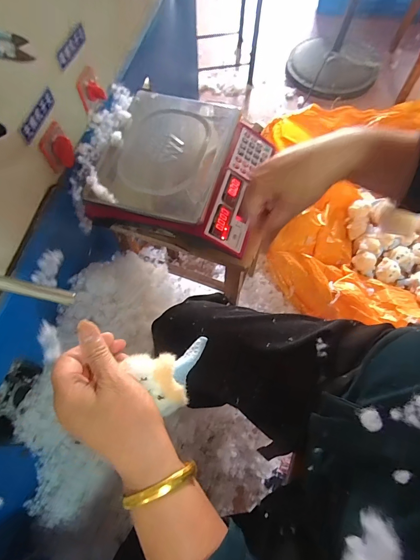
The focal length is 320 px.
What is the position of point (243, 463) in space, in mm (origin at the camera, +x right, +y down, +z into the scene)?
(91, 497, 799)

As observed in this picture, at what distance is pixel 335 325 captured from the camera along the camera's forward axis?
1.480 feet

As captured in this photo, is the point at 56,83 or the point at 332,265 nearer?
the point at 56,83

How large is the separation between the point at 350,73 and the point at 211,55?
25.62 inches

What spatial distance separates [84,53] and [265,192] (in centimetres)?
51.3

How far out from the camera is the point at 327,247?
3.559 feet

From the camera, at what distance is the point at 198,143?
2.123ft

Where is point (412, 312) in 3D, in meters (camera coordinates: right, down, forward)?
(0.620, 0.107, 0.963)

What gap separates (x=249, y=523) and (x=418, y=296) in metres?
0.909

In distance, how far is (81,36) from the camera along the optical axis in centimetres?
59.1

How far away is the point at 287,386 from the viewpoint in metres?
0.423

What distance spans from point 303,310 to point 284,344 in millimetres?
621

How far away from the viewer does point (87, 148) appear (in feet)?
2.038

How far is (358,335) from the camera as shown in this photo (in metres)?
0.460

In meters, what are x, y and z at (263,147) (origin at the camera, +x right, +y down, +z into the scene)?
(0.115, -0.276, 0.718)

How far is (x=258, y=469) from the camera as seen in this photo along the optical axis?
2.606 feet

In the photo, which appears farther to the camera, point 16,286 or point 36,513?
point 36,513

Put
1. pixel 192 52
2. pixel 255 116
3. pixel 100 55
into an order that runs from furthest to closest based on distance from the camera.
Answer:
1. pixel 255 116
2. pixel 192 52
3. pixel 100 55

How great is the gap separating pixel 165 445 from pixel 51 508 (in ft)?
1.874

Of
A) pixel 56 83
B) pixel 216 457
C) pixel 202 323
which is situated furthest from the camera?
pixel 216 457

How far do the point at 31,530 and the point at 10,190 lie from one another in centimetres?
66.9

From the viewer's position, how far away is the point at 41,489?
61.2 cm

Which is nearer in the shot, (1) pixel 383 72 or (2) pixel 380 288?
(2) pixel 380 288
